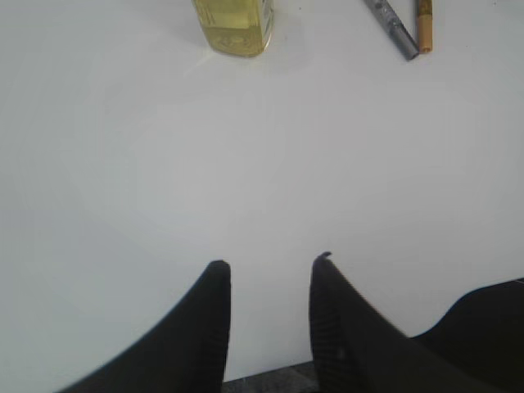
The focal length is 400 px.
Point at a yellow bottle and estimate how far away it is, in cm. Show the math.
Location: (237, 26)
Endpoints: (202, 28), (271, 28)
Size in pixels = 271 - 202 = 69 px
Physical size ≈ 6.3 cm
Distance from the camera = focal length * physical size / size in pixels = 400 * 6.3 / 69 = 36.5 cm
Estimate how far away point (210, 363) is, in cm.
8.8
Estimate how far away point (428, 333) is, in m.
0.336
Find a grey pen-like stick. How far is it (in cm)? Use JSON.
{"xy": [388, 18], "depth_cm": 37.8}
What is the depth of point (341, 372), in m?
0.081
